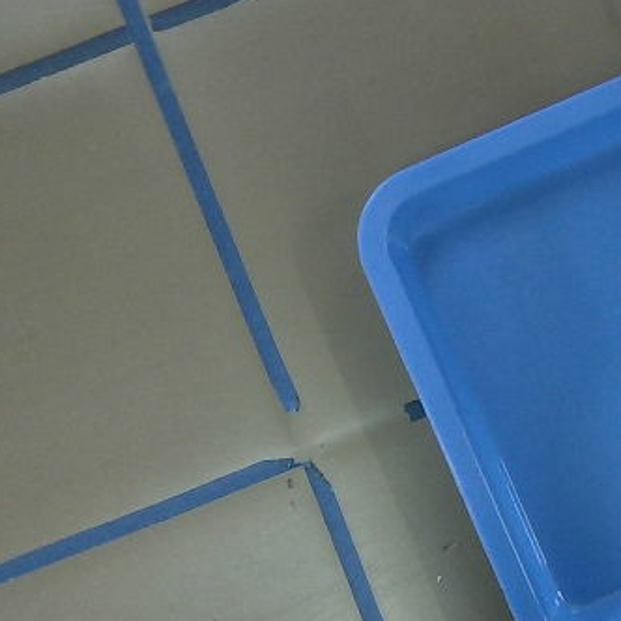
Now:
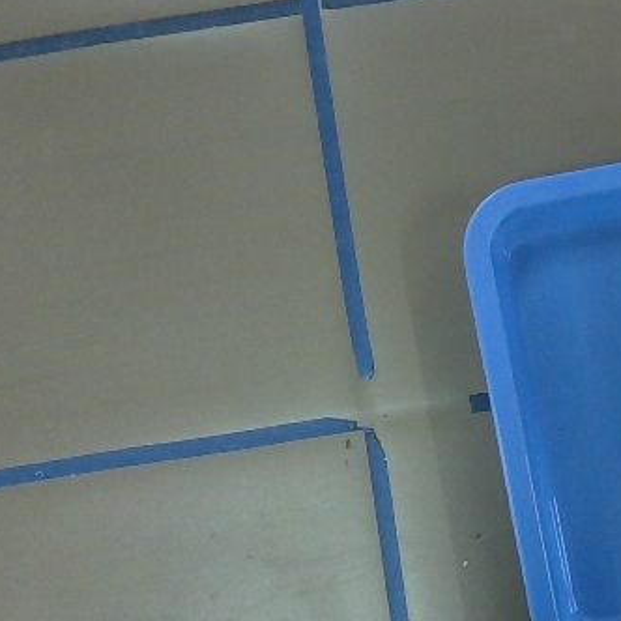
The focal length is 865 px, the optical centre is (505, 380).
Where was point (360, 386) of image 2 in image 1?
[288, 420]
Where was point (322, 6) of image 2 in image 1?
[153, 29]
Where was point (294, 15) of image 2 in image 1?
[126, 46]
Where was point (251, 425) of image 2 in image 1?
[184, 486]
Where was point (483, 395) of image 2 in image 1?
[416, 402]
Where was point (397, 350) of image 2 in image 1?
[317, 374]
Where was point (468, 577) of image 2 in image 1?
[444, 590]
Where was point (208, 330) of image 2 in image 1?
[115, 397]
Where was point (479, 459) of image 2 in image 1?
[429, 467]
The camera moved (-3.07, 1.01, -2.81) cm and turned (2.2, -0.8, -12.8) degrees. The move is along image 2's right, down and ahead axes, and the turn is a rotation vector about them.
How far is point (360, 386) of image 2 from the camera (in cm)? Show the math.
In image 1: (288, 420)
Lens distortion: small
Without the rotation = (288, 420) rotated by (-2.2, 0.8, 12.8) degrees = (293, 405)
Disparity in x = 293 - 360 = -67 px
Pixels from centre = 293 - 505 = -212 px
Depth = (focal length * move right - pixels from centre * move ahead) / disparity = (865 * (-3.07) - (-212) * (-2.81)) / (-67) = (-2655.55 - 595.72) / (-67) = -3251.27 / (-67) = 48.5 cm
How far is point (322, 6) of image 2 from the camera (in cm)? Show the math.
In image 1: (153, 29)
Lens distortion: small
Without the rotation = (153, 29) rotated by (-2.2, 0.8, 12.8) degrees = (253, 2)
Disparity in x = 253 - 322 = -69 px
Pixels from centre = 253 - 505 = -252 px
Depth = (focal length * move right - pixels from centre * move ahead) / disparity = (865 * (-3.07) - (-252) * (-2.81)) / (-69) = (-2655.55 - 708.12) / (-69) = -3363.67 / (-69) = 48.7 cm
